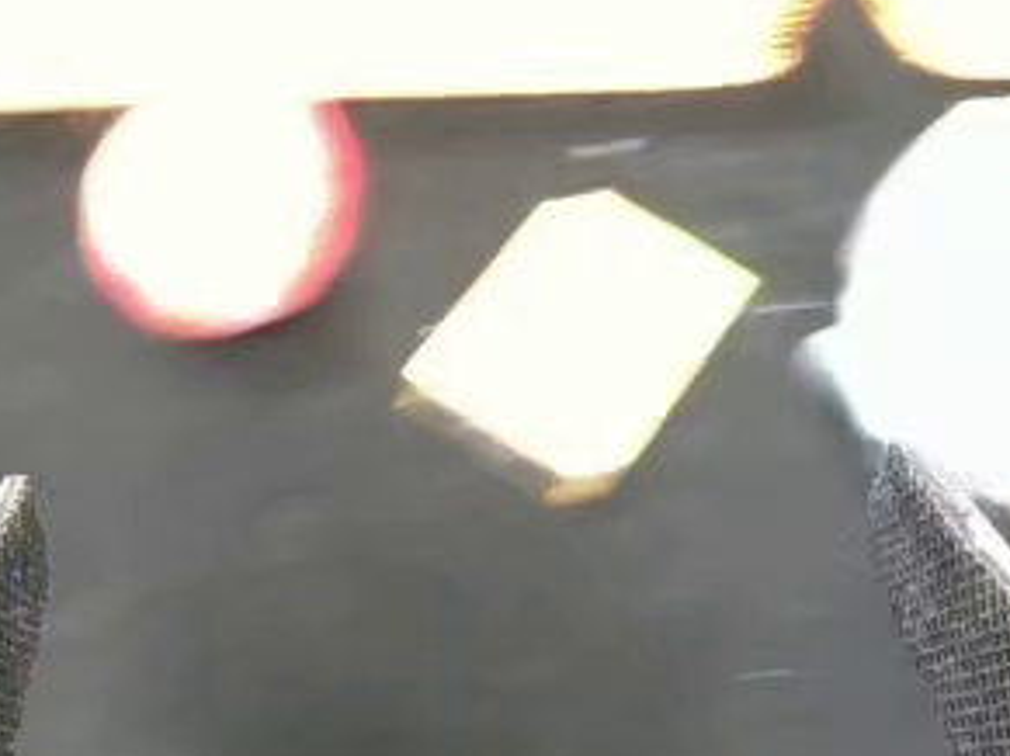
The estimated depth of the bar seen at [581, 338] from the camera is 38 centimetres.
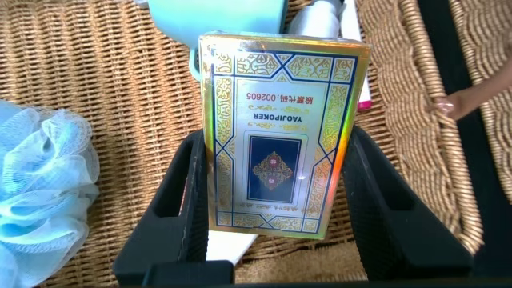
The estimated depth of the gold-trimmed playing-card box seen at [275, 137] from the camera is 11 centimetres.
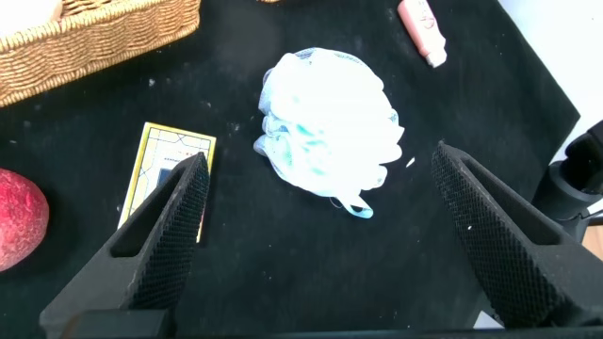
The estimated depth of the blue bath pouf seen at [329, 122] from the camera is 26 centimetres.
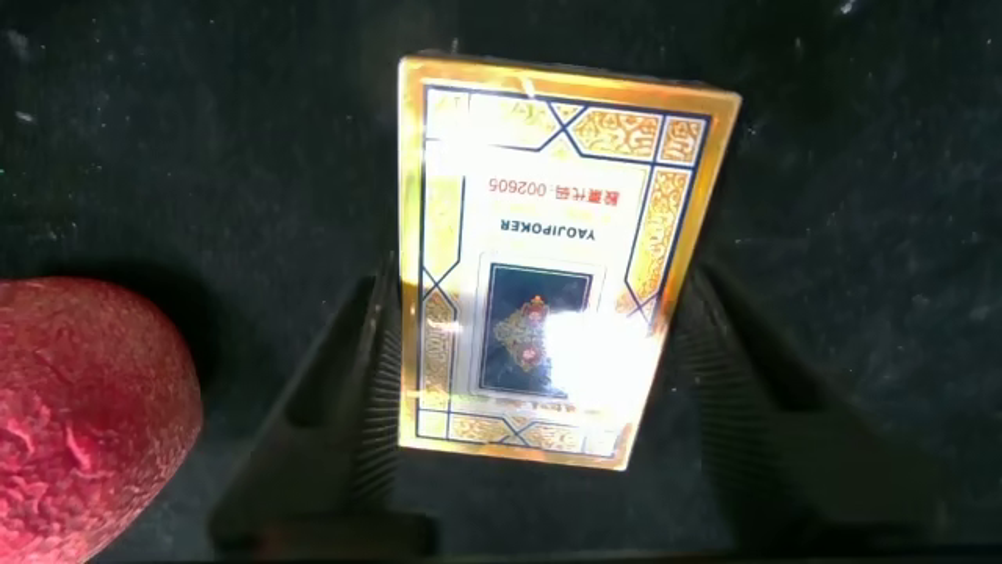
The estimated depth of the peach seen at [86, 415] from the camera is 10 centimetres.
